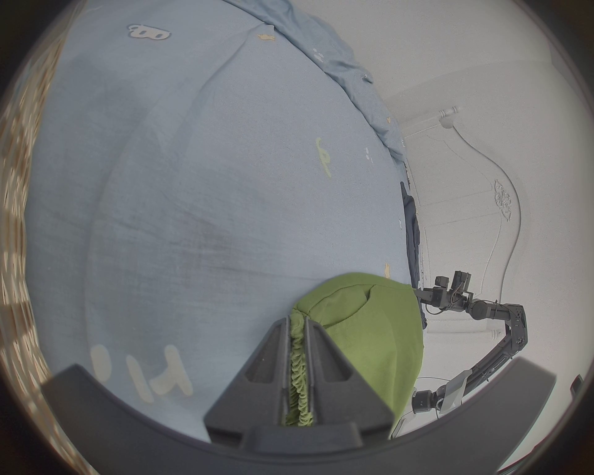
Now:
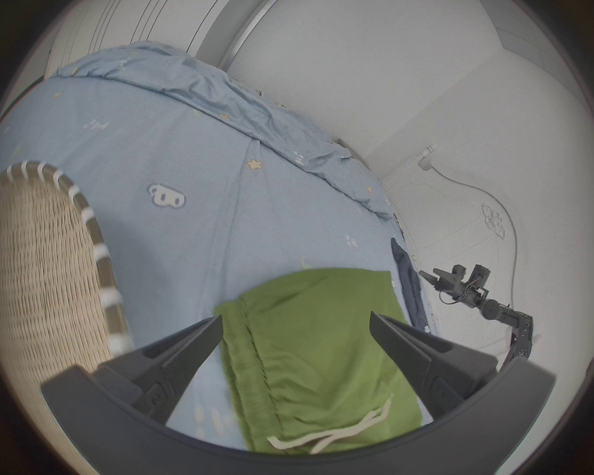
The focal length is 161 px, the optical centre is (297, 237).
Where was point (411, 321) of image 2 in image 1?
[410, 269]
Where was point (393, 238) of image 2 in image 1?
[402, 182]
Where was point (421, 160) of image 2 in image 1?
[443, 117]
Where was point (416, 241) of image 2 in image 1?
[421, 196]
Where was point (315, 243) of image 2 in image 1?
[333, 133]
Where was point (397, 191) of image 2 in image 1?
[411, 141]
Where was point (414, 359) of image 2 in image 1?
on the gripper
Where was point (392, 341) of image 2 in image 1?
on the gripper
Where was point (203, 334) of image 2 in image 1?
on the gripper
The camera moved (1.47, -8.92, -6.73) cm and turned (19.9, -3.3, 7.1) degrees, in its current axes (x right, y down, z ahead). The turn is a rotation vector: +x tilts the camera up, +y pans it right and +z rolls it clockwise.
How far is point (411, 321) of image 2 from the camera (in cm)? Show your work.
Same point in image 1: (410, 269)
Lens distortion: too large to triangulate
Estimated depth ~ 45.0 cm
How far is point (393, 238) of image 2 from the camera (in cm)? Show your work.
Same point in image 1: (402, 182)
Lens distortion: too large to triangulate
Estimated depth ~ 71.3 cm
